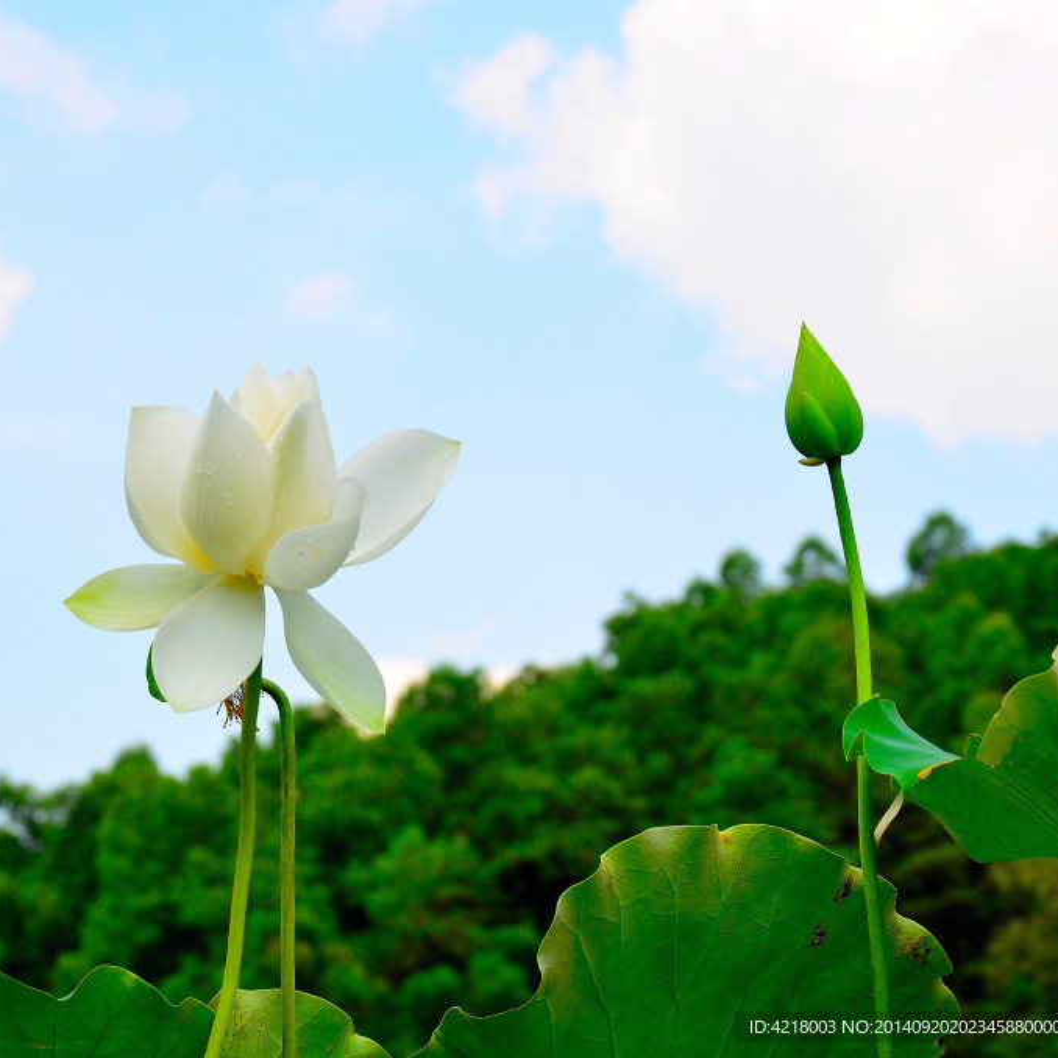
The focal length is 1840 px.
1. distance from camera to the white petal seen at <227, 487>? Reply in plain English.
By my estimate, the white petal seen at <227, 487> is 107.9 cm from the camera.
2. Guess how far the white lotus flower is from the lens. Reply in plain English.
The photo places the white lotus flower at a depth of 108.9 cm.
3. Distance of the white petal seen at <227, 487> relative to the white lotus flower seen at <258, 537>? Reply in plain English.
The real-world distance between the white lotus flower seen at <258, 537> and the white petal seen at <227, 487> is approximately 3.6 cm.
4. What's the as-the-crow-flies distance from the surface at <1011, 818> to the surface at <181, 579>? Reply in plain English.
The estimated distance from the surface at <181, 579> to the surface at <1011, 818> is 60.4 cm.
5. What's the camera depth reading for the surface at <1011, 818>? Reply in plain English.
From where the picture was taken, the surface at <1011, 818> is about 126.6 cm away.
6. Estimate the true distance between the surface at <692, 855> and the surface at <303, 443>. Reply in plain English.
The direct distance between the surface at <692, 855> and the surface at <303, 443> works out to 45.6 cm.
